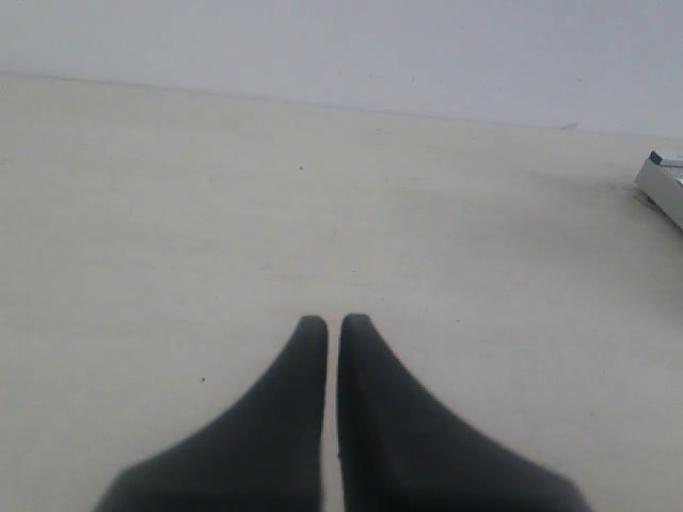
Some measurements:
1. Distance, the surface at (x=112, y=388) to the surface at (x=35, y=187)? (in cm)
Straight line: 24 cm.
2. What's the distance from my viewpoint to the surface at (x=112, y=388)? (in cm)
Looks like 30 cm.
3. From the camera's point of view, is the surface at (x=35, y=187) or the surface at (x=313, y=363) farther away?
The farther one is the surface at (x=35, y=187).
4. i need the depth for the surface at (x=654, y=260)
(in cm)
47 cm, roughly.
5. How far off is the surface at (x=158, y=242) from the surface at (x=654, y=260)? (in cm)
I'd say 43 cm.
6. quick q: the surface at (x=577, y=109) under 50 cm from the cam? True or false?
False.
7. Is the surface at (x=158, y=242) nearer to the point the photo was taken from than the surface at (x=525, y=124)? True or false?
True.
